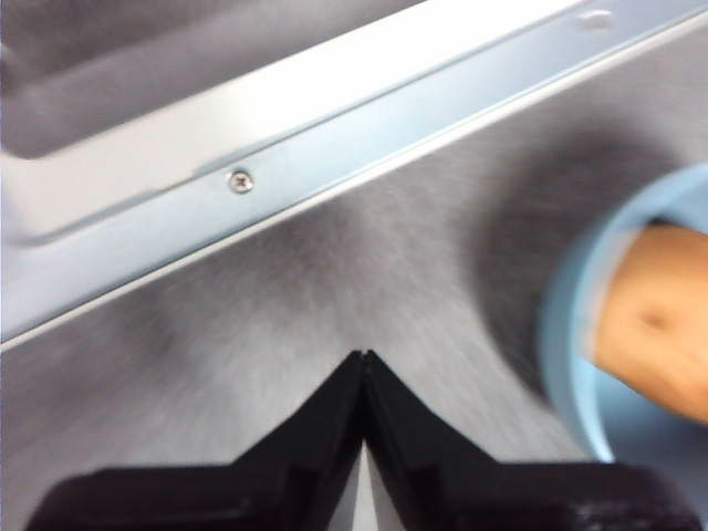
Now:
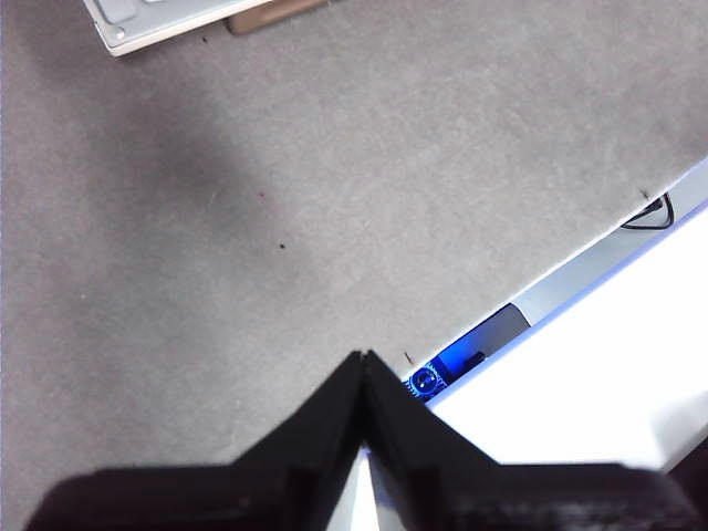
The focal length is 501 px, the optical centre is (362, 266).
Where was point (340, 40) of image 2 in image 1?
[418, 219]
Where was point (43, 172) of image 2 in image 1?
out of view
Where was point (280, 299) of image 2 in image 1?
out of view
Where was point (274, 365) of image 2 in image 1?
out of view
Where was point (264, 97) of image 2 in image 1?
[284, 339]
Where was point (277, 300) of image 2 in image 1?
out of view
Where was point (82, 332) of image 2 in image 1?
out of view
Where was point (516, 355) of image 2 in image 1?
out of view
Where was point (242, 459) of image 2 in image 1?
on the gripper
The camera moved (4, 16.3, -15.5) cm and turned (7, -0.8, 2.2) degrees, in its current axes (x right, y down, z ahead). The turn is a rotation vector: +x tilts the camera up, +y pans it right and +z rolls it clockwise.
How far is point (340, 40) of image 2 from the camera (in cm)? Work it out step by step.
Match in image 1: (418, 219)
Lens distortion: small
With the camera's turn undone = (418, 219) rotated by (-7, 0.8, -2.2) degrees = (424, 278)
Disparity in y = 278 − 40 = 238 px
Pixels from centre = 278 − 266 = 12 px
Depth = (focal length × move down − pixels from centre × move ahead) / disparity = (501 × 16.3 − 12 × (-15.5)) / 238 = (8166.3 − (-186)) / 238 = 8352.3 / 238 = 35.1 cm
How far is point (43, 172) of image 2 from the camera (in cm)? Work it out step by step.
Match in image 1: out of view, so can't triangulate
Depth ≈ 30.4 cm
